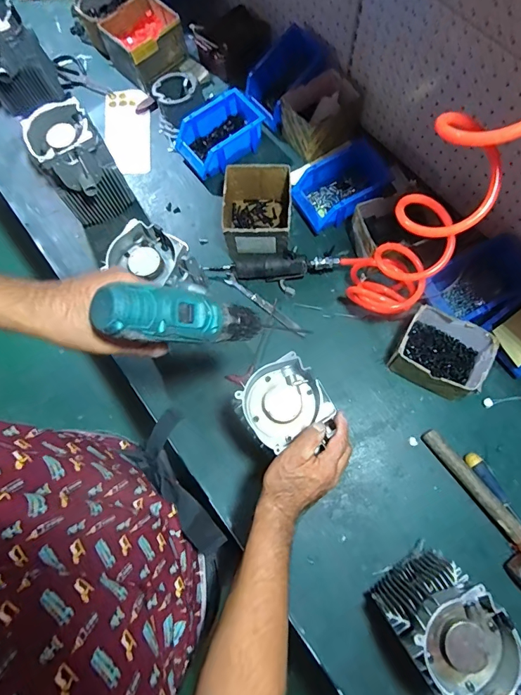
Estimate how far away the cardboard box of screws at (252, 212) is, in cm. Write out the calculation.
Edges: (256, 164), (256, 255)
Real size ≈ 18.7 cm
Size in pixels = 255 - 164 = 91 px
Focal length ≈ 400 px
Depth = focal length · real size / size in pixels = 400 · 18.7 / 91 = 82.2 cm
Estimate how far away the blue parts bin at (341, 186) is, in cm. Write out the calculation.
Edges: (298, 211), (380, 155)
Real size ≈ 20.7 cm
Size in pixels = √((380 - 298)² + (211 - 155)²) = 99 px
Depth = focal length · real size / size in pixels = 400 · 20.7 / 99 = 83.6 cm
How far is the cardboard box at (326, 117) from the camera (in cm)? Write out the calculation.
Edges: (282, 136), (358, 92)
Real size ≈ 19.4 cm
Size in pixels = √((358 - 282)² + (136 - 92)²) = 88 px
Depth = focal length · real size / size in pixels = 400 · 19.4 / 88 = 88.2 cm
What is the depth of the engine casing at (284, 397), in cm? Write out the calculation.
Edges: (246, 426), (320, 381)
Real size ≈ 12.1 cm
Size in pixels = √((320 - 246)² + (426 - 381)²) = 87 px
Depth = focal length · real size / size in pixels = 400 · 12.1 / 87 = 55.6 cm
